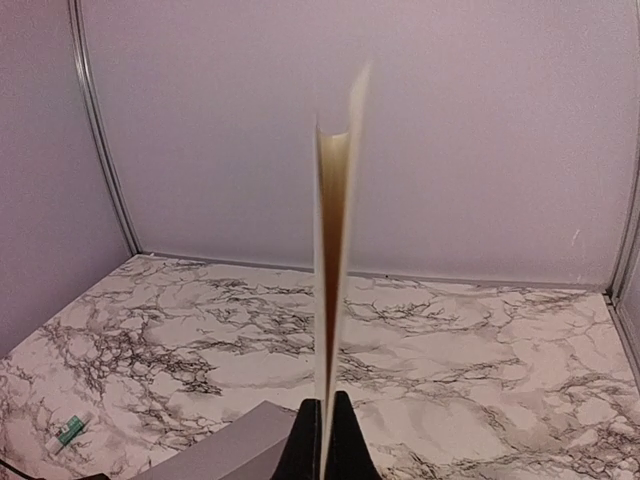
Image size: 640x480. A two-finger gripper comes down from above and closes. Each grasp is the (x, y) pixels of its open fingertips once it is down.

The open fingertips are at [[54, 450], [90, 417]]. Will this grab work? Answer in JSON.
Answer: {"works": true}

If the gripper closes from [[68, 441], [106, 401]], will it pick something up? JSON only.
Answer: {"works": false, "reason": "finger_hits_object"}

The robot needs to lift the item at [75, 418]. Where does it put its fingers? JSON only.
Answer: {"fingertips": [[58, 447], [83, 417]]}

